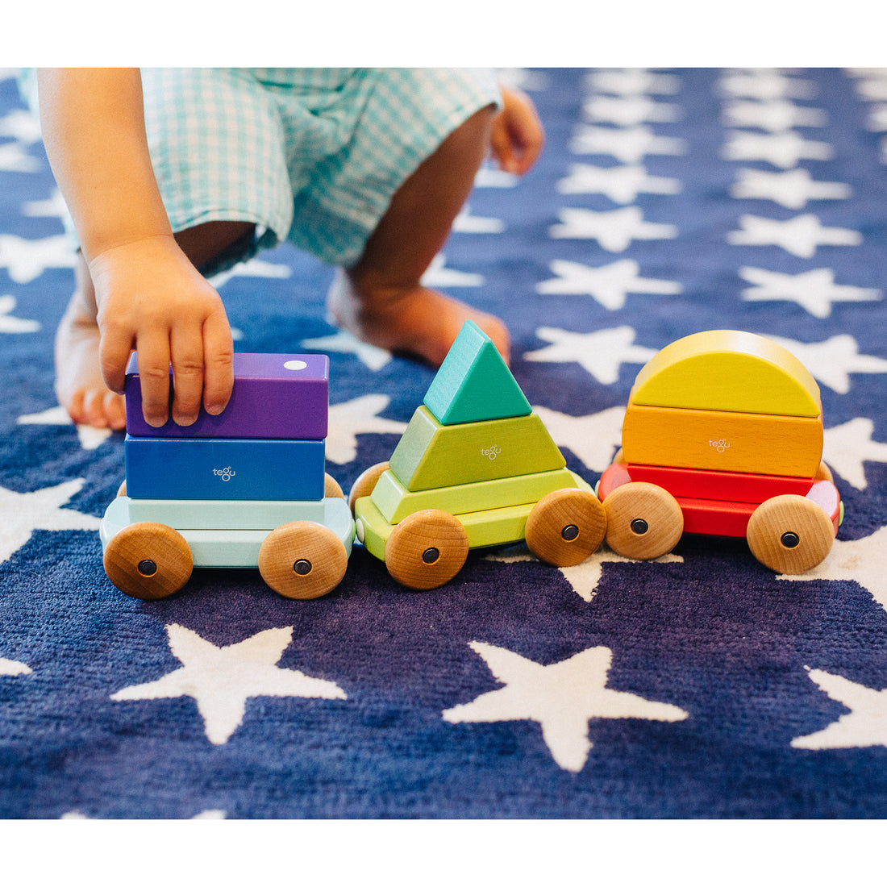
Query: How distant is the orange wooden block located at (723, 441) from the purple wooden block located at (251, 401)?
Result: roughly 22 centimetres
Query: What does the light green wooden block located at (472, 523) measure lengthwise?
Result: I'd guess 11 centimetres.
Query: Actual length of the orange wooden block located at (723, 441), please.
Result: Around 9 centimetres long.
